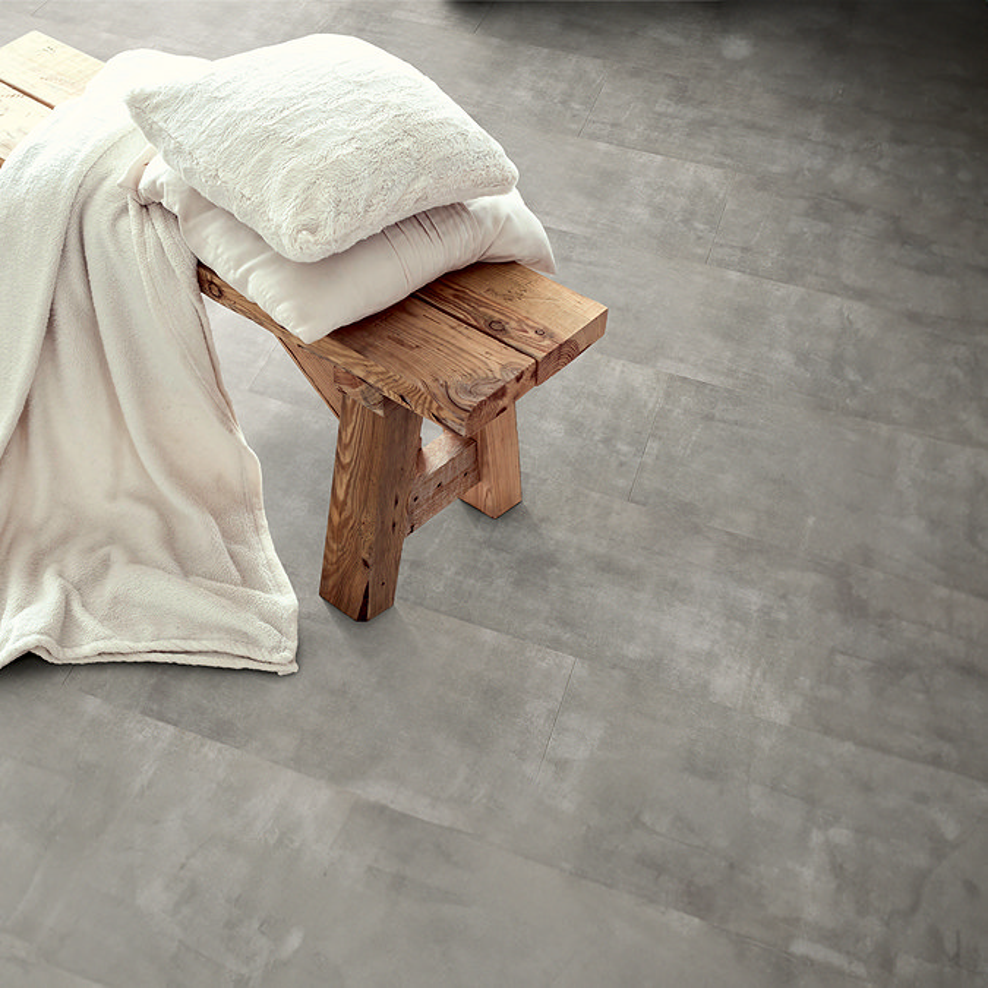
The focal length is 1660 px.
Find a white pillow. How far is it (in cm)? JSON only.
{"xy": [349, 268], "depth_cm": 187.5}
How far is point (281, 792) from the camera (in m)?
2.043
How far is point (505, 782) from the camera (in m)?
2.072
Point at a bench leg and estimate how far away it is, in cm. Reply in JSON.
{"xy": [369, 505], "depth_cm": 208.1}
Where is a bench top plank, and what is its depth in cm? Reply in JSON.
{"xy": [520, 312], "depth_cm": 195.7}
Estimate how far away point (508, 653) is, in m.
2.200
